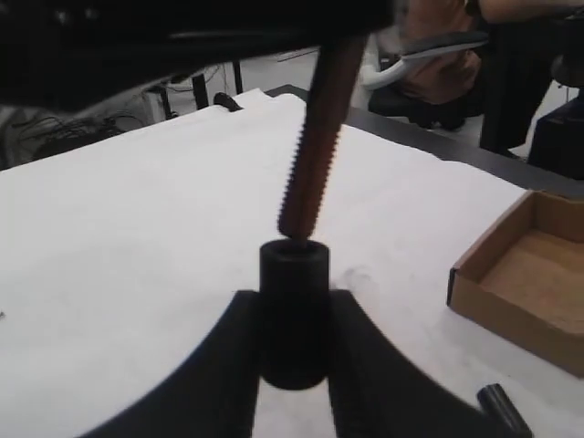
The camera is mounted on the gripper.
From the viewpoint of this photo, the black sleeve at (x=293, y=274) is 10.8 centimeters away.
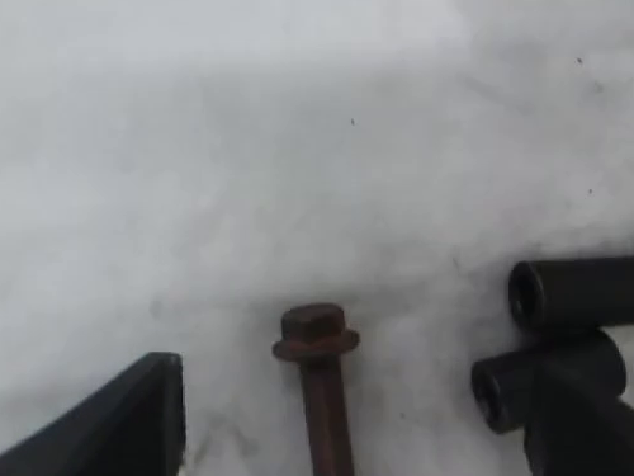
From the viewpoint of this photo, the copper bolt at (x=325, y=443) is 14.5 centimeters away.
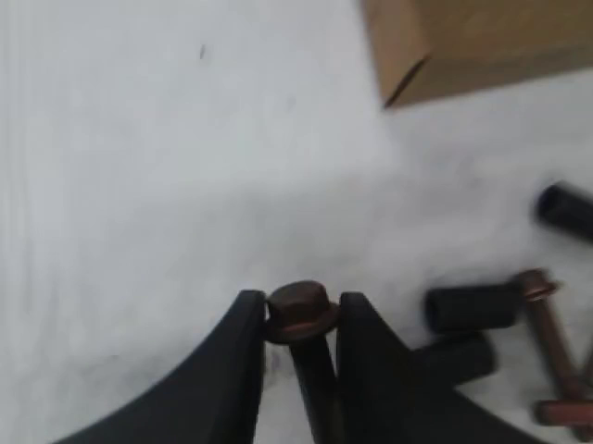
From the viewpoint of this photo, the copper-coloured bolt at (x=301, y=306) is 10.8 centimeters away.
